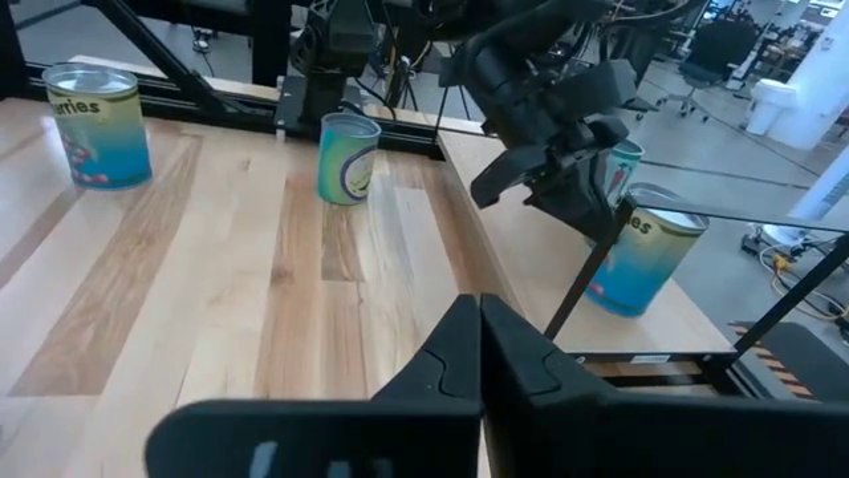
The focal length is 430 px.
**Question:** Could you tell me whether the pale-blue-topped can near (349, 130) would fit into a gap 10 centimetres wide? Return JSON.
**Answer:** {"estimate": true}

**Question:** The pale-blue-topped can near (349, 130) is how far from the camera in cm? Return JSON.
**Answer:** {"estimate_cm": 46.9}

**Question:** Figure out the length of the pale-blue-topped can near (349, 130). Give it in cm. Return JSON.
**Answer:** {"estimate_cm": 10.3}

